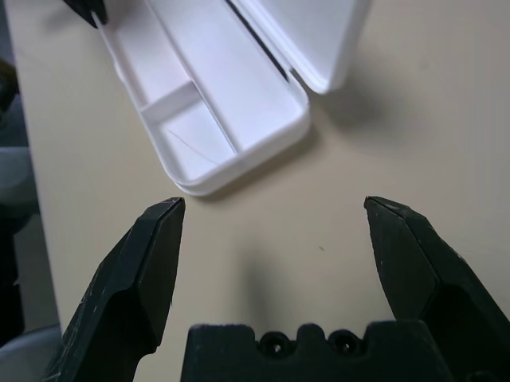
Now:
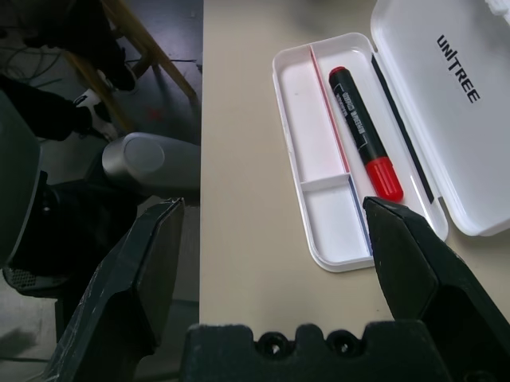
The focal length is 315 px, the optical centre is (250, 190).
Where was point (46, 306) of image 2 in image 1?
out of view
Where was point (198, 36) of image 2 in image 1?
hidden
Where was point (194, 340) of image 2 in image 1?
on the gripper
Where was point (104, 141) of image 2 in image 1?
out of view
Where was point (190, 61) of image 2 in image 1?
hidden
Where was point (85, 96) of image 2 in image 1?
out of view
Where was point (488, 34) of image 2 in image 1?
out of view
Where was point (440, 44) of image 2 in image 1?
out of view
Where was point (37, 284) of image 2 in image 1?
out of view
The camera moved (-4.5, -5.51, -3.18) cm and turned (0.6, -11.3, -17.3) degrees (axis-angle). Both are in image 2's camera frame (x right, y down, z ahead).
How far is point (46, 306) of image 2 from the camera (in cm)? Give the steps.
Match in image 1: out of view, so can't triangulate
Depth by eye ≈ 110.6 cm
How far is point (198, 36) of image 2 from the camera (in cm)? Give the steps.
Match in image 1: hidden, so can't triangulate
Depth by eye ≈ 155.3 cm
